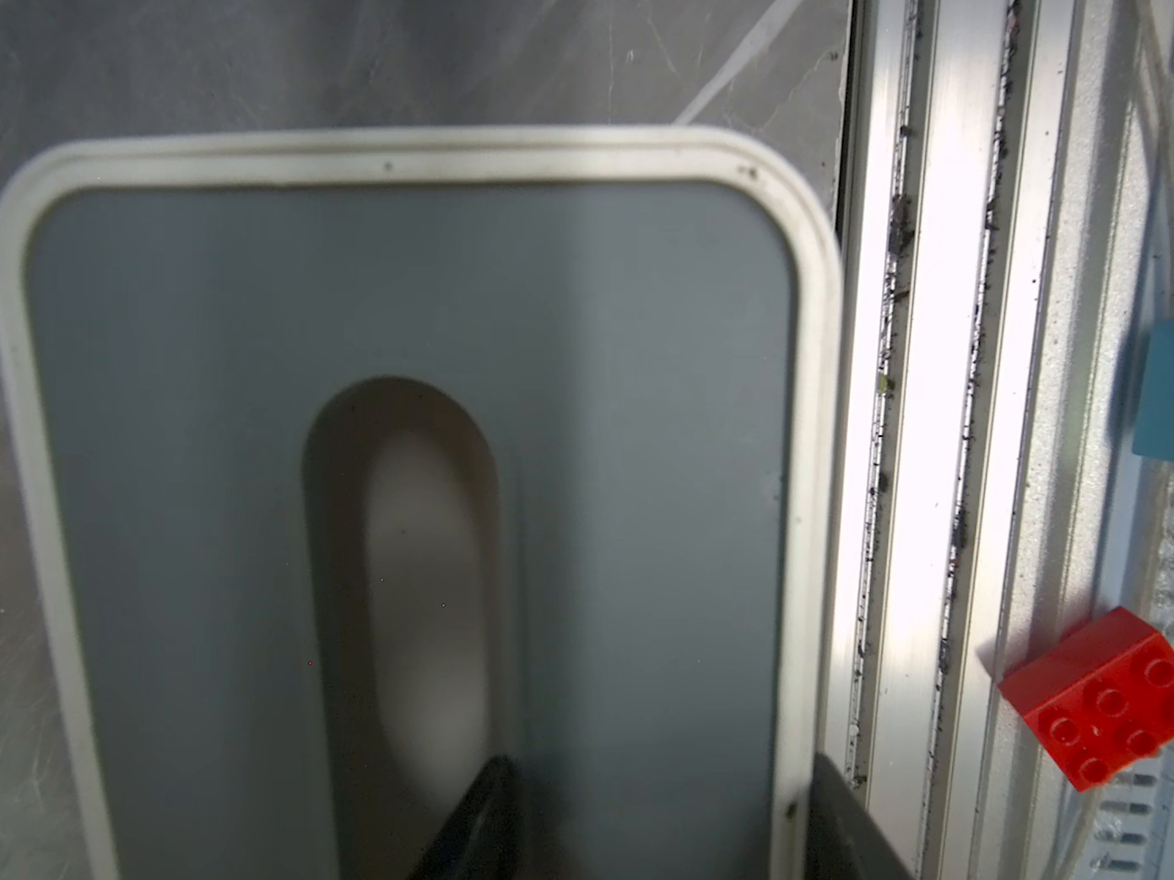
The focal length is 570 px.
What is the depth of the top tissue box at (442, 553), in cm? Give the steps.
Actual size ~ 11.4 cm
Endpoints: (33, 553), (825, 553)
Apparent size = 825 - 33 = 792 px
Depth = focal length * actual size / apparent size = 570 * 11.4 / 792 = 8.2 cm
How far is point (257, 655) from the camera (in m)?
0.084
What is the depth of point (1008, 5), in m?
0.173
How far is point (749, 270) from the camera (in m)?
0.072
